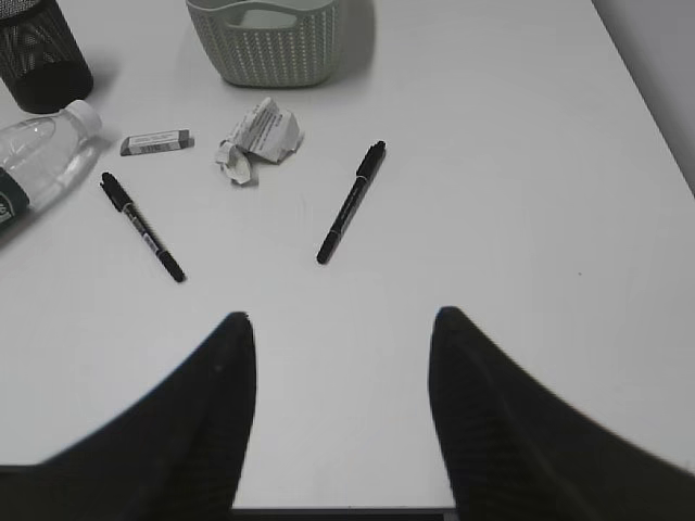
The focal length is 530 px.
Input: so is the pen at pixel [352, 202] left of the tool tip or what
Write 1 for yes and 0 for no.
Output: 0
Input: What direction, left or right, puts the gripper in line with the paper at pixel [256, 138]?
Output: left
Input: How far past the fingertips, in the pointing direction, is the pen at pixel [352, 202], in m? Just the number.
Output: 0.311
